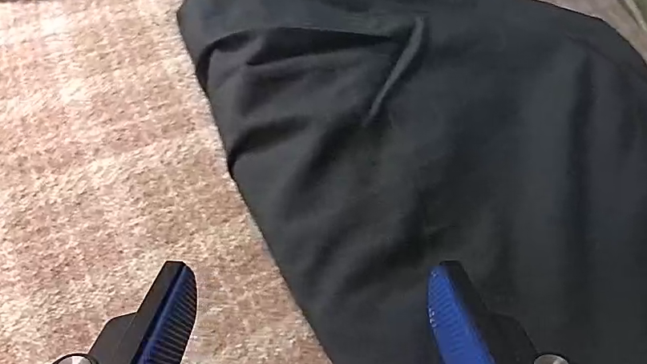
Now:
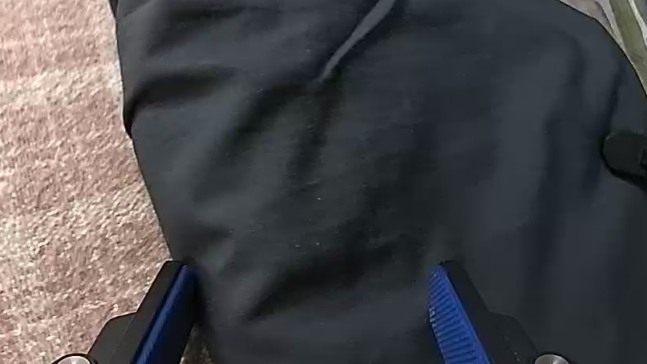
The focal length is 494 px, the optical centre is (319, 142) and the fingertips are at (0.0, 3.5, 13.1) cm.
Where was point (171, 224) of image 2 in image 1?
[273, 240]
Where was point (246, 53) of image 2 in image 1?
[313, 104]
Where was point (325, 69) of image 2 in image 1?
[373, 107]
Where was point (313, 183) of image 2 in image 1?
[375, 192]
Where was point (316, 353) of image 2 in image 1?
[388, 336]
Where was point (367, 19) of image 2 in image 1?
[400, 61]
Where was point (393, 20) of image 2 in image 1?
[421, 58]
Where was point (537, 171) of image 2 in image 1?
[564, 161]
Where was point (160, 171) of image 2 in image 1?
[260, 202]
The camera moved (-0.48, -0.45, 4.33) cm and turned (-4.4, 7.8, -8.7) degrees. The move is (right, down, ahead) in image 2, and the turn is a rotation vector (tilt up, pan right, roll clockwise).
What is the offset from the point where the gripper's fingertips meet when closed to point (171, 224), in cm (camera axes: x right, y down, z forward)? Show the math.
In image 1: (273, 240)
Lens distortion: small
Corrected for the turn = (273, 240) rotated by (4.4, -7.8, 8.7) degrees = (193, 190)
Parallax in y = 190 - 224 = -34 px
Pixels from centre = 190 - 142 = 48 px
Depth = (focal length · move down - pixels from centre · move ahead) / parallax = (494 · (-0.45) - 48 · 4.33) / (-34) = (-222.3 - 207.84) / (-34) = -430.14 / (-34) = 12.7 cm
Right of the camera ≈ -3.9 cm
Down from the camera ≈ 2.2 cm
From the fingertips = (right, down, depth) - fingertips = (-3.9, 2.2, 12.7) - (0.0, 3.5, 13.1) = (-3.9, -1.3, -0.4) cm
Between the fingers? maybe
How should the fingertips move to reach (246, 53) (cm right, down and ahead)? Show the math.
In image 1: (313, 104)
Lens distortion: small
Corrected for the turn = (313, 104) rotated by (4.4, -7.8, 8.7) degrees = (254, 59)
Parallax in x = 254 - 246 = 8 px, too small to triangulate
Estimated depth ≈ 14.5 cm
Right of the camera = (x - centre x) · depth / focal length = (246 - 319) · 14.5 / 494 = -2.1 cm
Down from the camera = (y - centre y) · depth / focal length = (53 - 142) · 14.5 / 494 = -2.6 cm
From the fingertips = (right, down, depth) - fingertips = (-2.1, -2.6, 14.5) - (0.0, 3.5, 13.1) = (-2.1, -6.1, 1.4) cm
Between the fingers? no
